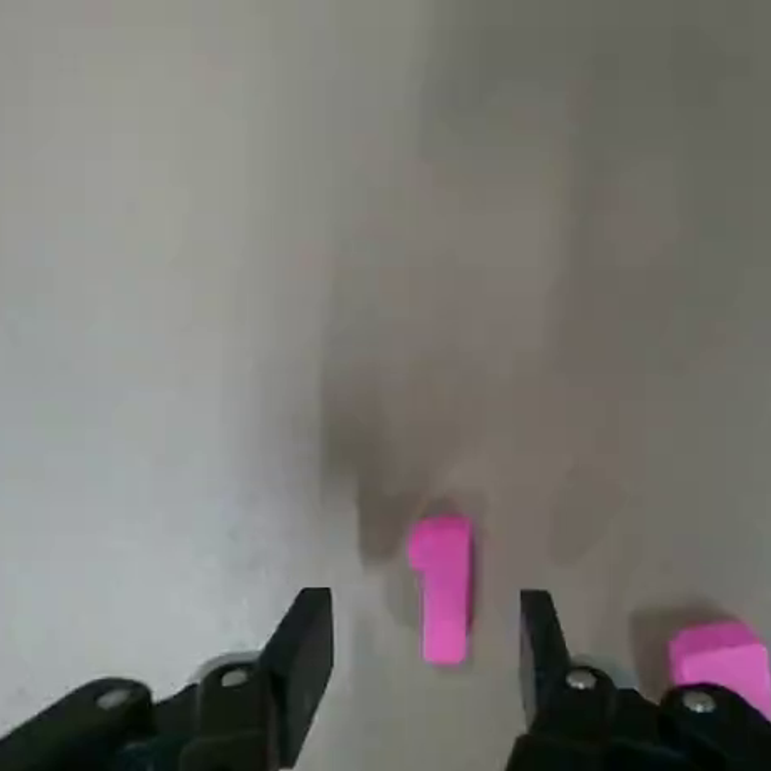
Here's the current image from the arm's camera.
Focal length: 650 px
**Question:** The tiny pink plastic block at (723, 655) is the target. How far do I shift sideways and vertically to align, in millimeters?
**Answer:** right by 77 mm, then down by 15 mm

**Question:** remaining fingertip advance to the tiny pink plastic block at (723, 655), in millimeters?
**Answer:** 12 mm

